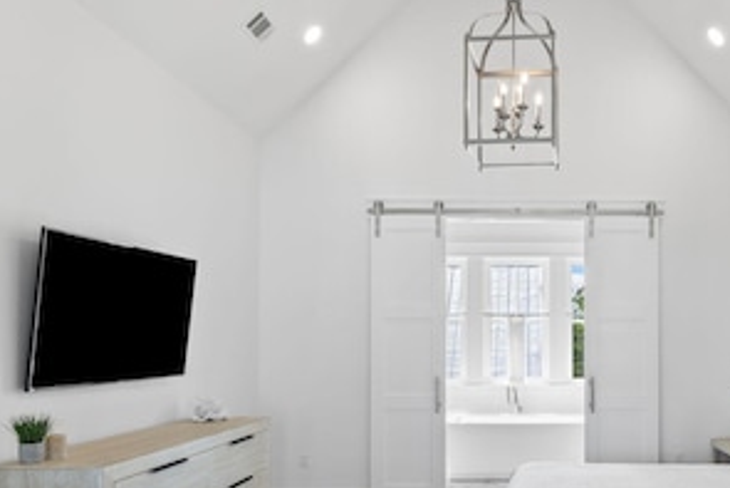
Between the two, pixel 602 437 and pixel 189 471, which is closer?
pixel 189 471

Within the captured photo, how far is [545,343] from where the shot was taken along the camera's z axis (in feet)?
24.1

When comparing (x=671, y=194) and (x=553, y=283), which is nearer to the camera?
(x=671, y=194)

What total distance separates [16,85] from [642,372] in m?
4.21

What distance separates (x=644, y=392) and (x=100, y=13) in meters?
4.11

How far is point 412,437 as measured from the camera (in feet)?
19.0

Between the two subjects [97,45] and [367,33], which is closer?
[97,45]

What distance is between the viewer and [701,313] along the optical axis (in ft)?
18.1

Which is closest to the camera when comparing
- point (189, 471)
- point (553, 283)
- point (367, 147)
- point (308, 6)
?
point (189, 471)

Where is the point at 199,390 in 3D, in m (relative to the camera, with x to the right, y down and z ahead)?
(-0.98, 0.91, 5.09)

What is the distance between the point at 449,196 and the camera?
19.5 ft

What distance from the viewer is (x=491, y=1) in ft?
19.8

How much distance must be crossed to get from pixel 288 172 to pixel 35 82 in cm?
270

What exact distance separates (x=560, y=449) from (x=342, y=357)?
2261 millimetres

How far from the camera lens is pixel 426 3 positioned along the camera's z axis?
6.13 m

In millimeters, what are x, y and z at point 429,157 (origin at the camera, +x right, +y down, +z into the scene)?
(509, -634, 6014)

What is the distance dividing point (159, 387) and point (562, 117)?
3356 mm

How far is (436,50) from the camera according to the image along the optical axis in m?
6.08

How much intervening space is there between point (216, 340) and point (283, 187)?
1.38 metres

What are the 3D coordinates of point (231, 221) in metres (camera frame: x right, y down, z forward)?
(-0.85, -0.13, 5.68)

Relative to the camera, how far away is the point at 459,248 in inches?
298

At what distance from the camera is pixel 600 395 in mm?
5575

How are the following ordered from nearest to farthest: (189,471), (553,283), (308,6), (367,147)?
(189,471) < (308,6) < (367,147) < (553,283)
